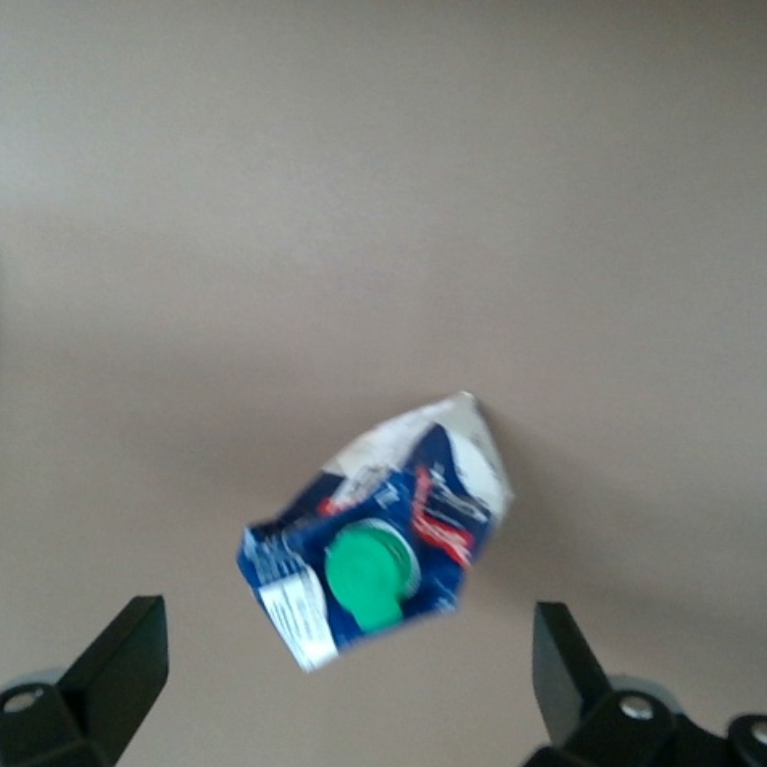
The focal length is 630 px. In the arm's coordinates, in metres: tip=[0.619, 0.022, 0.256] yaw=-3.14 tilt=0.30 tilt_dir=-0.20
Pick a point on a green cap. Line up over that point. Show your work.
Green cap: at (369, 563)
Where the gripper would land: (430, 528)
Gap right in the image: about -0.016 m
Gap up in the image: about -0.007 m
Image right, in the arm's axes = (cos(yaw), sin(yaw)) = (cos(-3.14), sin(-3.14)) = (-1.000, -0.002)
Image up, in the arm's axes = (-sin(yaw), cos(yaw)) = (0.002, -1.000)
Move = gap right * image right + gap up * image up = -0.016 * (-1.000, -0.002) + (-0.007) * (0.002, -1.000) = (0.016, 0.007) m
Target = tip + move = (0.619, 0.022) + (0.016, 0.007) = (0.635, 0.029) m
Distance to move = sqrt(0.016^2 + 0.007^2) = 0.017 m
Lined up before moving (within 0.02 m)? 0.017 < 0.02, so yes
